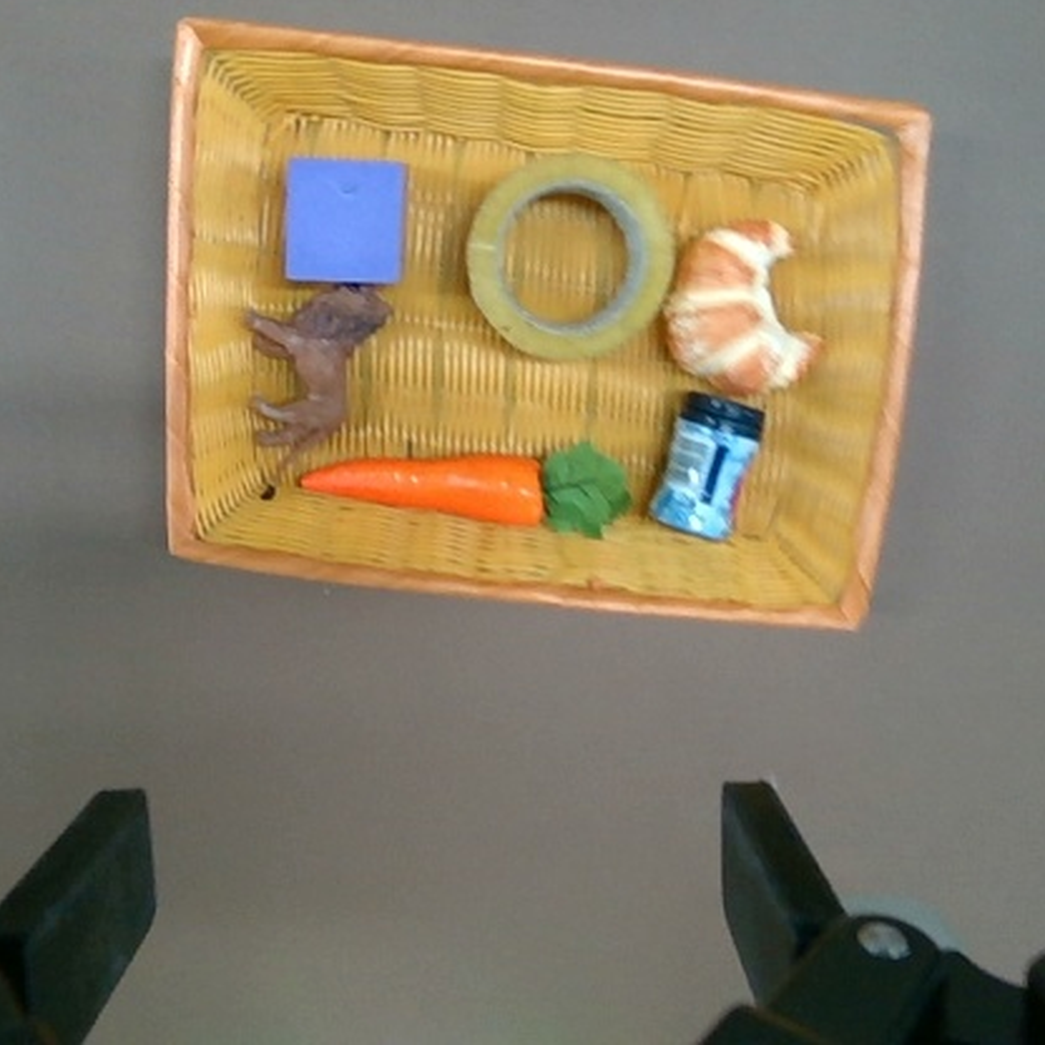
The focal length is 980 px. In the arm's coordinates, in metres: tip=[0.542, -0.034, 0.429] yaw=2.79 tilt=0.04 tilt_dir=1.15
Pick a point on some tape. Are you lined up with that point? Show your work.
Tape: pixel (601, 179)
Going straight down, the gripper lands at: (479, 435)
Error right in the picture ≈ 0.069 m
Error up in the picture ≈ 0.145 m
Picture right, in the arm's axes = (cos(yaw), sin(yaw)) = (cos(2.79), sin(2.79)) = (-0.939, 0.344)
Picture up, in the arm's axes = (-sin(yaw), cos(yaw)) = (-0.344, -0.939)
Move = error right · picture right + error up · picture up = 0.069 · (-0.939, 0.344) + 0.145 · (-0.344, -0.939) = (-0.115, -0.112) m
Target = tip + move = (0.542, -0.034) + (-0.115, -0.112) = (0.427, -0.146) m
Length of the move = √((-0.115)² + (-0.112)²) = 0.161 m
Lined up (within 0.02 m)? 0.161 ≥ 0.02, so no
